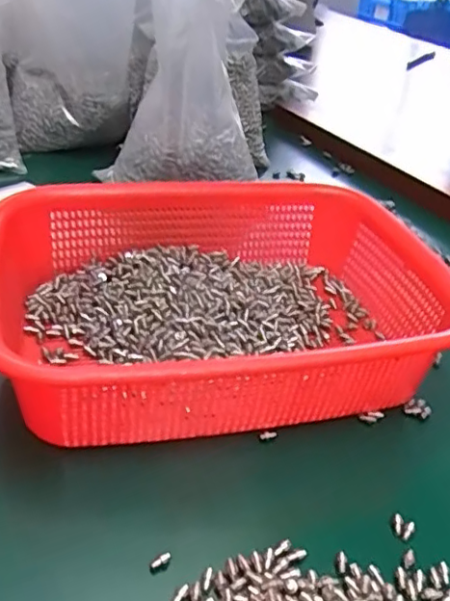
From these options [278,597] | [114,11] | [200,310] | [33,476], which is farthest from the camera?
[114,11]

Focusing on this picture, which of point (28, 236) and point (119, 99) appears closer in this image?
point (28, 236)

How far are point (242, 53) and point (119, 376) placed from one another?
456 mm

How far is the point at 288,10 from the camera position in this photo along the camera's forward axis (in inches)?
30.79

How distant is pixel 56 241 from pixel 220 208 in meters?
0.127

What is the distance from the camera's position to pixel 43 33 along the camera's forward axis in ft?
2.657

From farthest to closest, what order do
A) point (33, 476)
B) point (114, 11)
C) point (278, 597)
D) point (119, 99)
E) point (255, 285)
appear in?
point (114, 11) → point (119, 99) → point (255, 285) → point (33, 476) → point (278, 597)

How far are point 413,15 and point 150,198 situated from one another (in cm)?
237.3

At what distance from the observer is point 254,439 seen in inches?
13.69

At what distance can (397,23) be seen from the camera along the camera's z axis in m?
2.462

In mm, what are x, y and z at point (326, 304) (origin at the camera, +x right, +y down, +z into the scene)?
(77, 3, 452)

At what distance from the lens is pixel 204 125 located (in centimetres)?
54.9

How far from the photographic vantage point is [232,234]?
476 millimetres

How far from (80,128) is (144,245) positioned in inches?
9.91

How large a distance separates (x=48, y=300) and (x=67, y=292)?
0.015 m

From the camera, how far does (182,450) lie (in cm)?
33.8

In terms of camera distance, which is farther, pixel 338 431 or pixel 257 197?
pixel 257 197

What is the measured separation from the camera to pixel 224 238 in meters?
0.477

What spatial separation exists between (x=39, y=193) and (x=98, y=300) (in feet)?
0.291

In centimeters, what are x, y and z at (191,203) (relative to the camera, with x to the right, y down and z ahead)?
(-2.6, -7.4, 45.3)

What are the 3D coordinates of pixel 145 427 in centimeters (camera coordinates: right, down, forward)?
(-4.2, 6.7, 31.5)

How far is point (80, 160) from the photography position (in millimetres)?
685
